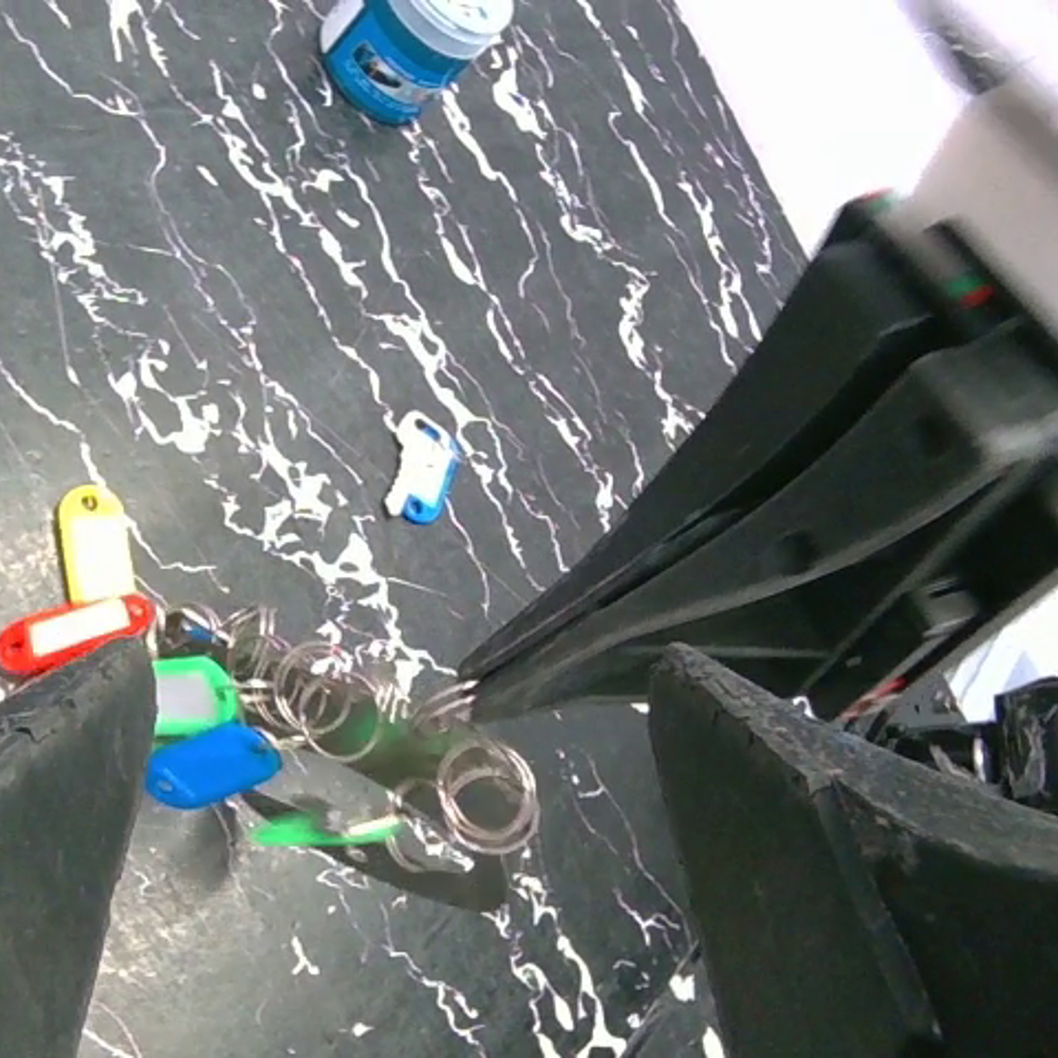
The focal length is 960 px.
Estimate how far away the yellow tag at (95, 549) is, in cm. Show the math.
Physical size ≈ 4.1 cm
Edge pixels: (88, 485), (102, 599)
Apparent size = √((102 − 88)² + (599 − 485)²) = 115 px
Distance = focal length × physical size ÷ apparent size = 960 × 4.1 ÷ 115 = 34.2 cm
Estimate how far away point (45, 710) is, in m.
0.107
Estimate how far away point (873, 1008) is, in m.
0.076
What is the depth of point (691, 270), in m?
0.601
